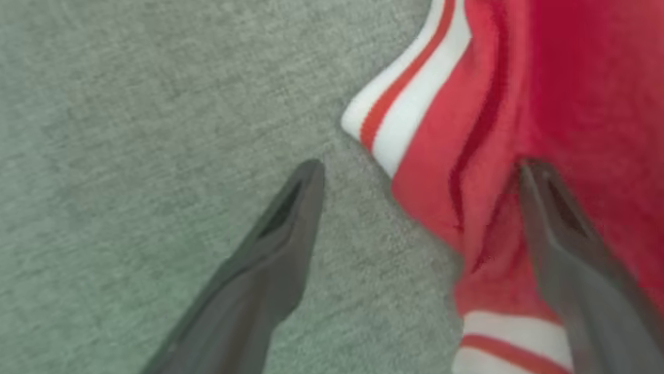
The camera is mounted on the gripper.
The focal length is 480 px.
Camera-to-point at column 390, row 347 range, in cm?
10.7
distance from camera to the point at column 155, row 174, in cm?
10.5
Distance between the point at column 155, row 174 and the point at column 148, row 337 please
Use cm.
3.3
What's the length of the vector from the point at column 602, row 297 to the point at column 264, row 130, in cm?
7.2
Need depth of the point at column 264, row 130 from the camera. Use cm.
10.5
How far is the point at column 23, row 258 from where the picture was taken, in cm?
10.6
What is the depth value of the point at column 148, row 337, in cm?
10.6
